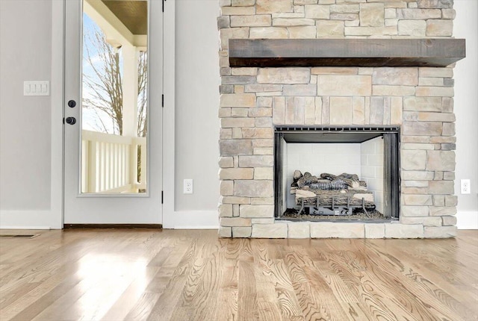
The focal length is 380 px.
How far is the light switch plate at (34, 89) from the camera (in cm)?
306.2
